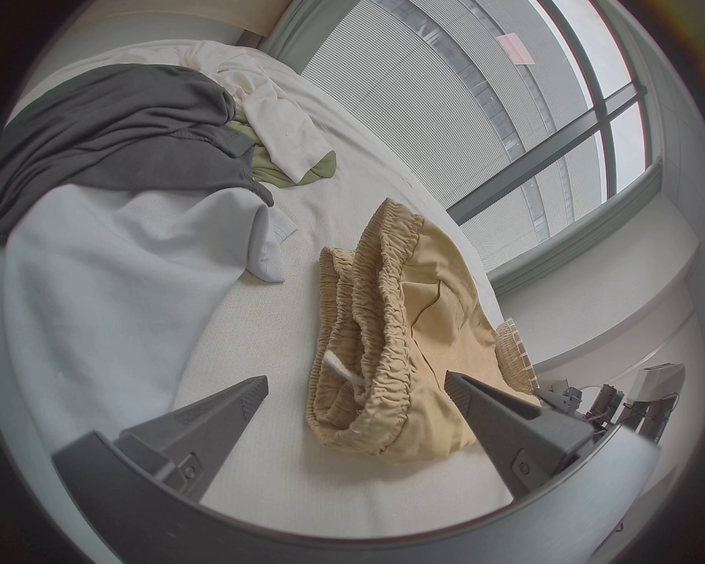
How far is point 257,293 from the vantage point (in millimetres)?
117

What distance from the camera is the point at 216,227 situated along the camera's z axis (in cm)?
8.9

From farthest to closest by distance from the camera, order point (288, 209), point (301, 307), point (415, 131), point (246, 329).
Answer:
1. point (415, 131)
2. point (288, 209)
3. point (301, 307)
4. point (246, 329)

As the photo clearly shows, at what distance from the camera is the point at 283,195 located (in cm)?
17.6

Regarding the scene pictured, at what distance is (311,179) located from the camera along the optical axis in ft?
0.712

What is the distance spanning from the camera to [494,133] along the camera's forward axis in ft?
2.709

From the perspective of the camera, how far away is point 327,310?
0.138 meters

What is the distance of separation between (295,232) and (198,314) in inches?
4.24

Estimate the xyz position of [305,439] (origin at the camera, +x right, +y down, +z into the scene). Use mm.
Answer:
(-28, 93, 91)

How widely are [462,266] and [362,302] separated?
0.129 metres

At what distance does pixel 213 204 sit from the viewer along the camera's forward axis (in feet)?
0.280

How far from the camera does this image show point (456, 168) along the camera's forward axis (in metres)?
1.057

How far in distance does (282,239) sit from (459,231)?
1.223m

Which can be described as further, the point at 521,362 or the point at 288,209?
the point at 521,362

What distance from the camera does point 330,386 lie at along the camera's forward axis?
0.098 meters

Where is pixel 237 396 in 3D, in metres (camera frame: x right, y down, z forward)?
(-0.047, 0.046, 0.063)

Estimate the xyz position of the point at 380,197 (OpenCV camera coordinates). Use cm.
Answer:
(5.2, -16.0, 33.7)

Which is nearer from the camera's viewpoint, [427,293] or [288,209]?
[427,293]

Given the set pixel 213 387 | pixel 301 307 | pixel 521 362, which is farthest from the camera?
pixel 521 362

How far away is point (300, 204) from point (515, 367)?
563mm

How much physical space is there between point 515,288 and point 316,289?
2.106 metres

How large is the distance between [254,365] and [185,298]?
0.171 feet
